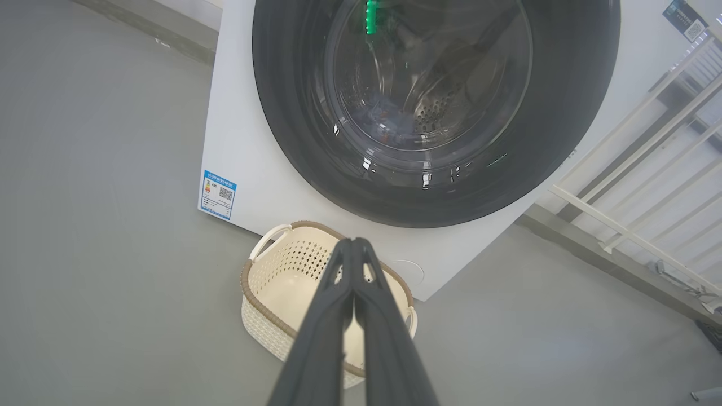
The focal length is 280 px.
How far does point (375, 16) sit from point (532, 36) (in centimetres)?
21.6

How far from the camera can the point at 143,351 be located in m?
0.393

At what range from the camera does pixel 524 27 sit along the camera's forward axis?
360mm

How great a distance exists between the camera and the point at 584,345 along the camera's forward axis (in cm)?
87.3

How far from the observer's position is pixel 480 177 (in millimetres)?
446

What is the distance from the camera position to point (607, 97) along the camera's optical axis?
384mm

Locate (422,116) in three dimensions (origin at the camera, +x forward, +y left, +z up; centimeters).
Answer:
(48.3, -11.0, 14.2)

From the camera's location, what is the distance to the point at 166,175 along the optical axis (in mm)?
665

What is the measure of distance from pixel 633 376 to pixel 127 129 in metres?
1.721

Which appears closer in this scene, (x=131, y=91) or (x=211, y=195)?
(x=211, y=195)

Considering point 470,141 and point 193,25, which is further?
point 193,25

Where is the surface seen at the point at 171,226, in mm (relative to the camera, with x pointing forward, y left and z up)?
(570, 395, -61)

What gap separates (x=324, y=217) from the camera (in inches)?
22.60

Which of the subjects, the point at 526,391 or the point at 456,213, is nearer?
the point at 456,213

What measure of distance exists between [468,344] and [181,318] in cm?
62.9

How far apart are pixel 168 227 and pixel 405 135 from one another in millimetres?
517

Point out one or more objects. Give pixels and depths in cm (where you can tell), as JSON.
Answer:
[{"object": "white railing", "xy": [637, 192], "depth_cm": 127.1}, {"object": "basket", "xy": [265, 294]}]

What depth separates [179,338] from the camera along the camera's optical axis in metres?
0.426
